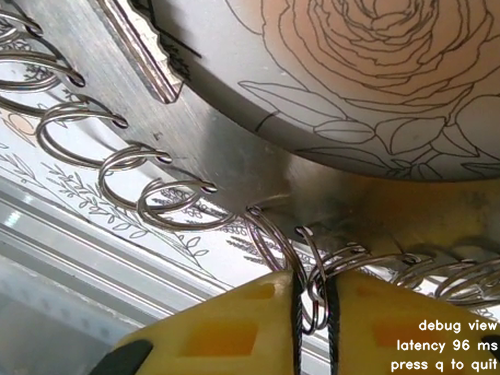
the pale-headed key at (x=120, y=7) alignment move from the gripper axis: 32 millimetres left / 60 millimetres up
